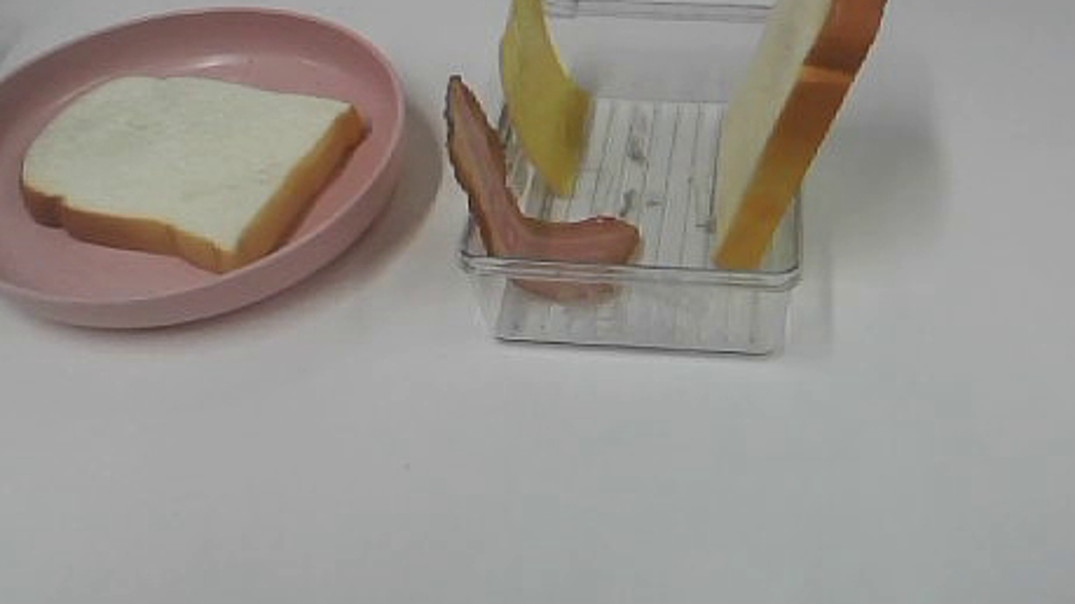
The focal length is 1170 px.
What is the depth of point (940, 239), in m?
0.522
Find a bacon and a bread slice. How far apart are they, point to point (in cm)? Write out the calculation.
Bacon: at (603, 239), depth ~ 49.9 cm
Bread slice: at (200, 169), depth ~ 51.6 cm
Offset across the image ~ 18.0 cm
Depth offset = 51.6 - 49.9 = 1.7 cm
Distance = sqrt(offset across the image**2 + depth offset**2) = sqrt(18.0**2 + 1.7**2) = 18.1 cm
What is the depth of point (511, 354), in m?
0.479
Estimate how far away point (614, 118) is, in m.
0.582
